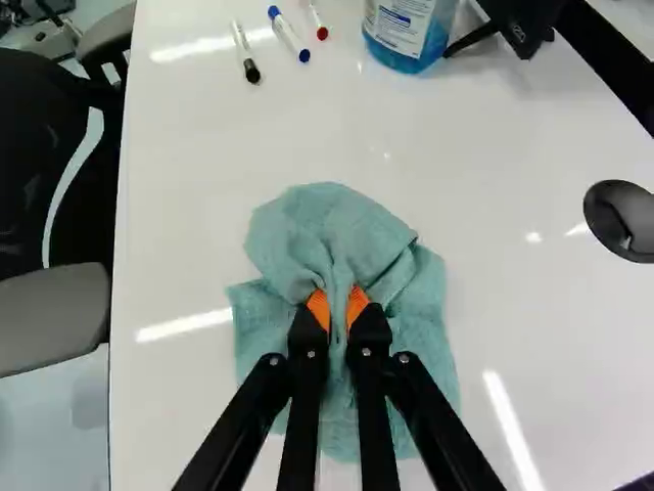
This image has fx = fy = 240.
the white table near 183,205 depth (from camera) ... 10 inches.
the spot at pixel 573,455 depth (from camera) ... 7 inches.
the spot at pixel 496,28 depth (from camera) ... 11 inches.
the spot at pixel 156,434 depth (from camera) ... 7 inches.
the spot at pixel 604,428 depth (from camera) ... 7 inches.
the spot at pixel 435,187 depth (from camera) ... 10 inches.
